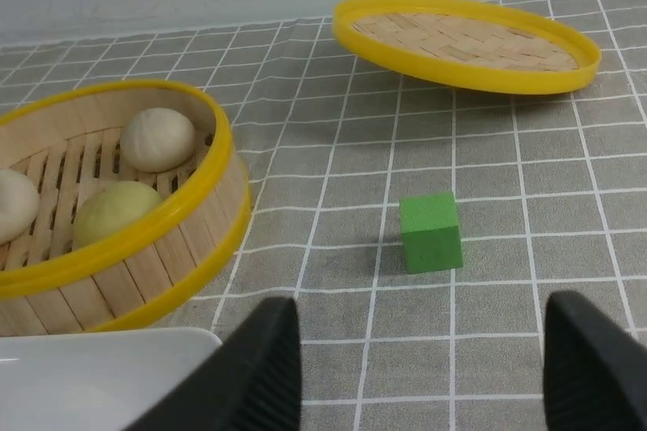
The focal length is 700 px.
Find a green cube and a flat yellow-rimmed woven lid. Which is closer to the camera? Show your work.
Green cube: pixel (430, 233), depth ≈ 41.4 cm
Flat yellow-rimmed woven lid: pixel (465, 41), depth ≈ 63.6 cm
Compare the depths: 41.4 < 63.6
Answer: green cube
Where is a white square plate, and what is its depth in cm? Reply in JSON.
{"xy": [33, 368], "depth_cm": 39.7}
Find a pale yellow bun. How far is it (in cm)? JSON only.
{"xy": [112, 213], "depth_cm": 42.2}
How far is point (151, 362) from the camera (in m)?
0.39
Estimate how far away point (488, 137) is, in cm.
53.8
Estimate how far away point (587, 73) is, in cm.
54.3
